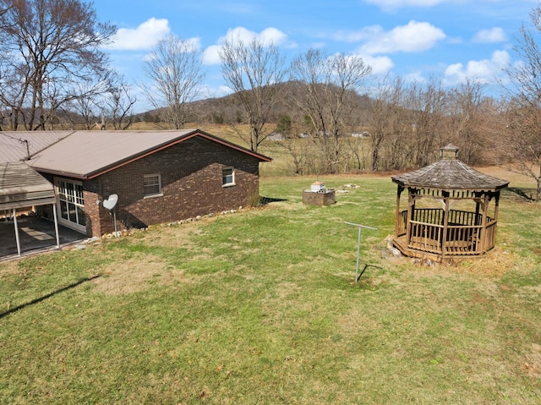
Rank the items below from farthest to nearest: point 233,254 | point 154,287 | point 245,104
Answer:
point 245,104 > point 233,254 > point 154,287

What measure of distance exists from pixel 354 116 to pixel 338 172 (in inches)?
239

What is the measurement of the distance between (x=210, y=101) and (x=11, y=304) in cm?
4138

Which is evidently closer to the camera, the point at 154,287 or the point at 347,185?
the point at 154,287

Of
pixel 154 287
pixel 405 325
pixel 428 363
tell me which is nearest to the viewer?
pixel 428 363

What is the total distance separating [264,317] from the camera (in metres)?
7.62

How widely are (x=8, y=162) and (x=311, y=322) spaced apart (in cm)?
1319

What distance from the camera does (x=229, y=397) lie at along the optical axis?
5.36 metres

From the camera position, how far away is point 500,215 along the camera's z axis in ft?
55.7

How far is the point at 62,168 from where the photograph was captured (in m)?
13.6

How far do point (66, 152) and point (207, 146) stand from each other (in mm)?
6196

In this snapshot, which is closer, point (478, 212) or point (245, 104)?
point (478, 212)

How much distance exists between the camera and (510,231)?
46.2ft

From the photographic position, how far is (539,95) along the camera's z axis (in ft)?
60.7

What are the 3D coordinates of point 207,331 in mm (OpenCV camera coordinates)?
(-1236, 2539, 7094)

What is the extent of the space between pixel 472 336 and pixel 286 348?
3582 millimetres

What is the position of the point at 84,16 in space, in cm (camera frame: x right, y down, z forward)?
(-1482, -1479, 2873)

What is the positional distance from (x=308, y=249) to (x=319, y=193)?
25.1 ft

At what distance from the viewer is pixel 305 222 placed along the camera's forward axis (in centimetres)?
1572

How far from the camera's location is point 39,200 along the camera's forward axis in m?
11.6

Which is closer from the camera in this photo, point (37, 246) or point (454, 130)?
point (37, 246)

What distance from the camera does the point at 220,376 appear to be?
19.0 ft

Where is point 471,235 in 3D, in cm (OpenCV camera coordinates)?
(673, 110, 1211)
